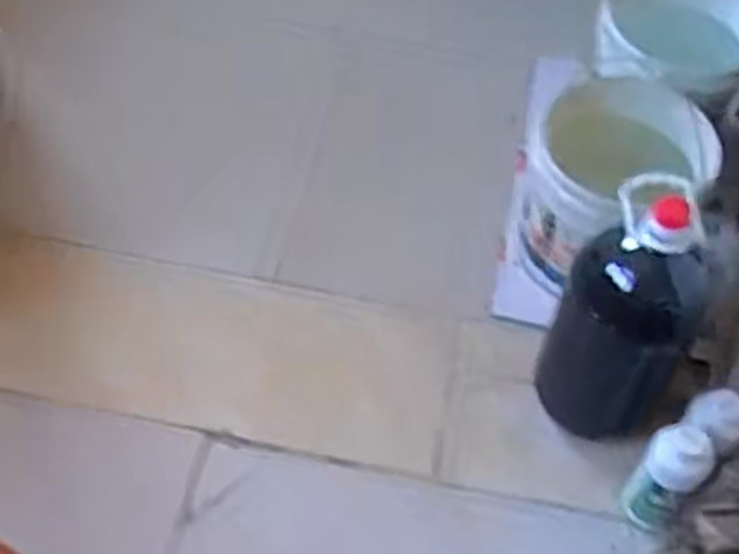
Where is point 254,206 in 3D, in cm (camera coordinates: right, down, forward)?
(-25.2, -15.5, 217.8)

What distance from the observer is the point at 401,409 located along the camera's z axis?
4.798 feet

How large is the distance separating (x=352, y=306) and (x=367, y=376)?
141 millimetres

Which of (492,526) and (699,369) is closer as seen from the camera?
(492,526)

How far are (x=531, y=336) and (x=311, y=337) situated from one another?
13.34 inches

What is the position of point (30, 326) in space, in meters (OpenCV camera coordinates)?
(-0.521, 0.076, 1.521)

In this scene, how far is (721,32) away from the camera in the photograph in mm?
1600

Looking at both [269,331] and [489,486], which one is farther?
[269,331]

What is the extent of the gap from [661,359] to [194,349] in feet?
2.257

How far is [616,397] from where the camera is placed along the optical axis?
1347 millimetres

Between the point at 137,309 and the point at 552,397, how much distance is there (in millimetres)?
651

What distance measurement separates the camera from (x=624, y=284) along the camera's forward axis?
4.046ft

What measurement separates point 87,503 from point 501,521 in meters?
0.565

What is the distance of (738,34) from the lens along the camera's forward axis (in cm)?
158.8

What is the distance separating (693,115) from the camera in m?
1.421

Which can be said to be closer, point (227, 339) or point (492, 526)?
point (492, 526)

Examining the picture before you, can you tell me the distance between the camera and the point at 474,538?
1305 mm

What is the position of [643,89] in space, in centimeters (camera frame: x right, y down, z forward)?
(40.5, -27.8, 148.5)

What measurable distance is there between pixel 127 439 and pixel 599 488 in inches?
26.02

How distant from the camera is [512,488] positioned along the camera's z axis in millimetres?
1362

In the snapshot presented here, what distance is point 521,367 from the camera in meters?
1.500
